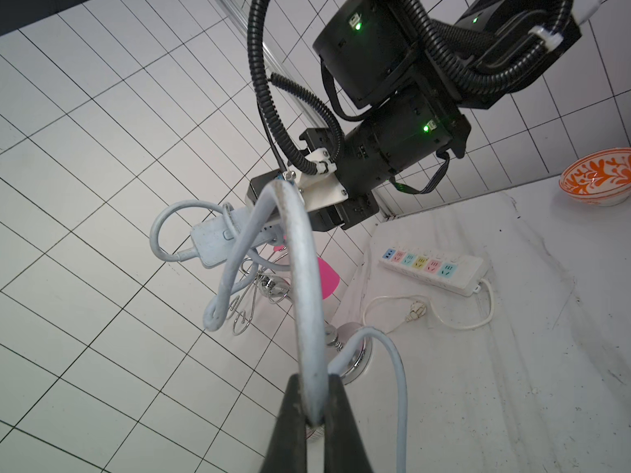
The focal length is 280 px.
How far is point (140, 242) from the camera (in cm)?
58.3
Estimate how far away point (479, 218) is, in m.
0.676
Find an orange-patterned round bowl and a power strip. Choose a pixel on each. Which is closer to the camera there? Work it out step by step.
Orange-patterned round bowl: at (603, 178), depth ~ 50.3 cm
Power strip: at (455, 272), depth ~ 57.6 cm
Compare the depths: 50.3 < 57.6
Closer to the camera: orange-patterned round bowl
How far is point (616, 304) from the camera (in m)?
0.393
